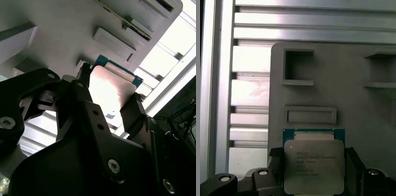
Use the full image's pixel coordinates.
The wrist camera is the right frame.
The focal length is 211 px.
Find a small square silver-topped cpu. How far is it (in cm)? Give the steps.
Position in the image: (314, 164)
Edges: (284, 166), (344, 166)
Size in the image = 344 - 284 = 60 px
Physical size ≈ 4.1 cm
Depth = focal length * physical size / size in the image = 211 * 4.1 / 60 = 14.4 cm
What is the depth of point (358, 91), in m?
0.243
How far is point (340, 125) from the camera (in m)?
0.240
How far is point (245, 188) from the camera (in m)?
0.101
